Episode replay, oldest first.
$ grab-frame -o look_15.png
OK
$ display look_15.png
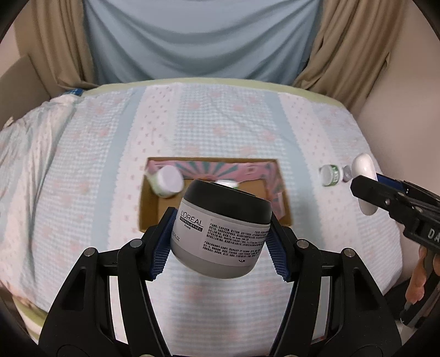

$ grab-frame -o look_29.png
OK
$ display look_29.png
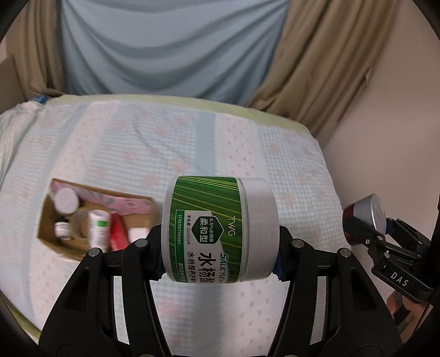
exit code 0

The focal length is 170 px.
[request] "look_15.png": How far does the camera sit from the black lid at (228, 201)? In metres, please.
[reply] 0.082 metres
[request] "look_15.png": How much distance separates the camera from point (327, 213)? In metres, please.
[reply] 0.413 metres
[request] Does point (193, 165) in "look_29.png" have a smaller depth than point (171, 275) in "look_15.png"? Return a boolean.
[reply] false
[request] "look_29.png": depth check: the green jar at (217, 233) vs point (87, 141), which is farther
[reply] point (87, 141)
